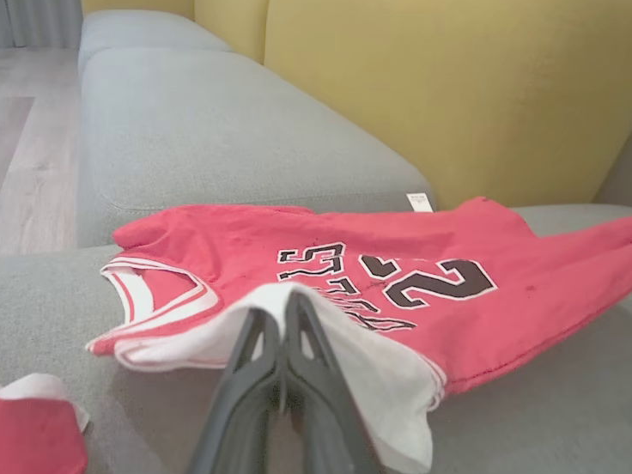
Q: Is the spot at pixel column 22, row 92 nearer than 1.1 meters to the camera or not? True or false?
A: false
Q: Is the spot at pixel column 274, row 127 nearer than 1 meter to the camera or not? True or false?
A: true
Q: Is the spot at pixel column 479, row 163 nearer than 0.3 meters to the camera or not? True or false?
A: false
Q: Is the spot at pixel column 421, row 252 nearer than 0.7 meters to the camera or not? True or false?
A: true
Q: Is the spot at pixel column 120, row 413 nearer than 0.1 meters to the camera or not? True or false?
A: false
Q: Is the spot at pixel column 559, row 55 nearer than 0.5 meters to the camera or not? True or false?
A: false
